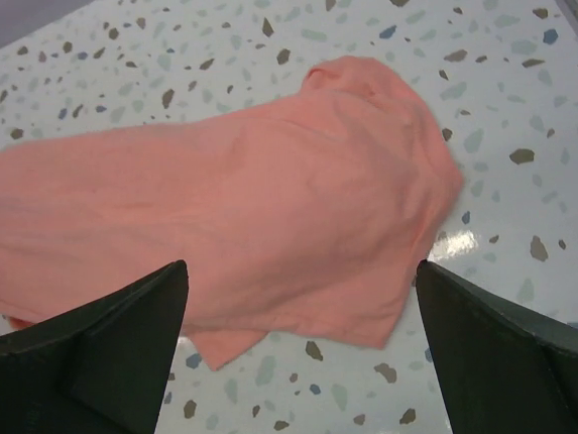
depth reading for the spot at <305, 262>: 33.3 centimeters.
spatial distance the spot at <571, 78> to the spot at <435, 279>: 31.5 centimeters.
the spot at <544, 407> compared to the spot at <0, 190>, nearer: The spot at <544, 407>.
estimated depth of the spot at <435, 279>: 12.8 centimeters.
